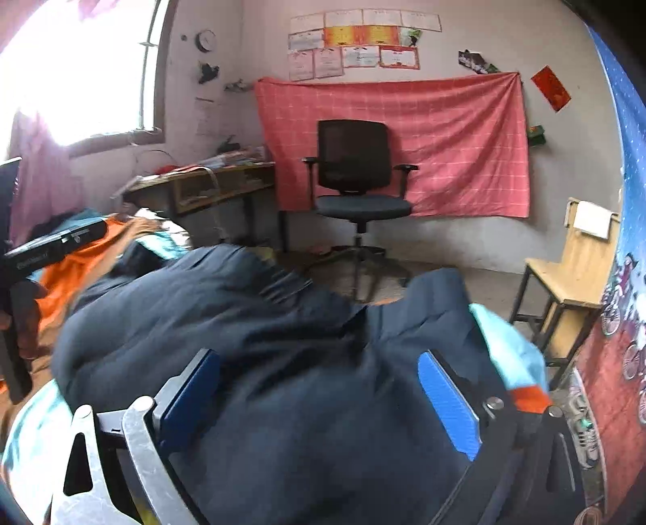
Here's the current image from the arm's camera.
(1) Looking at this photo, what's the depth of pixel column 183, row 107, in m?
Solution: approx. 1.01m
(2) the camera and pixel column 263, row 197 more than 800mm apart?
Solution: yep
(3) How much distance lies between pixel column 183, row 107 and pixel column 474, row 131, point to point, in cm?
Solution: approx. 178cm
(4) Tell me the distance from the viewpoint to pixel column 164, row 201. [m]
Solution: approx. 0.76m
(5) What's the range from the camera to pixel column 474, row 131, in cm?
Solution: approx. 116cm
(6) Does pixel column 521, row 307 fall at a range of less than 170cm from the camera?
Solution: yep
